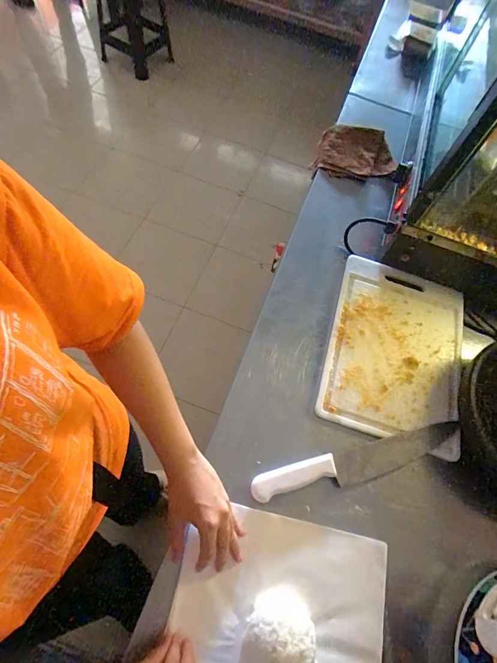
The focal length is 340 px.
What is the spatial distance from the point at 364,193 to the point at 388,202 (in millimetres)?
60

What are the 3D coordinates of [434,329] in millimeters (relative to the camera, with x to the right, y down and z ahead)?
(345, -4, 635)

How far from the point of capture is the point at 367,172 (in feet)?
2.649

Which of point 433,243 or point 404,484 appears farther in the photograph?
point 433,243

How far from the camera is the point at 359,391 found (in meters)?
0.574

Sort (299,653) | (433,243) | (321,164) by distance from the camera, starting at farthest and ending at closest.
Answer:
1. (321,164)
2. (433,243)
3. (299,653)

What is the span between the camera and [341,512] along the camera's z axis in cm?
49.8

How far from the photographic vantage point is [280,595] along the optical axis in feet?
1.461

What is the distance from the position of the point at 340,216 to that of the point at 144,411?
0.615 meters

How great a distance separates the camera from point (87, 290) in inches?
11.87

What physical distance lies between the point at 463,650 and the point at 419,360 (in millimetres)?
391

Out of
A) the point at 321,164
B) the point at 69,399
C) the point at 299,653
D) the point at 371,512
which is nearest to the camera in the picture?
the point at 69,399

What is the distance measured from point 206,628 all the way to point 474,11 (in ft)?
5.414

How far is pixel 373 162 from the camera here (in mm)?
813

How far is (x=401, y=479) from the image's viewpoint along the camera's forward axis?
1.722 feet

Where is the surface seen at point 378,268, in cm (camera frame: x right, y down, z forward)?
(26.1, -12.6, 68.6)

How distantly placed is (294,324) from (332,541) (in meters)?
0.344

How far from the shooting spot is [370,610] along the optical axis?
1.445 ft

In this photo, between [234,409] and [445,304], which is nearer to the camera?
[234,409]

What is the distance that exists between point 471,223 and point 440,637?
1.976 feet

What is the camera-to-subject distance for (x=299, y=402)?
0.565 metres

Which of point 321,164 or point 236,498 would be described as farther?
point 321,164

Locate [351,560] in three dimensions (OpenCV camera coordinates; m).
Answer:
(0.140, 0.311, 0.465)
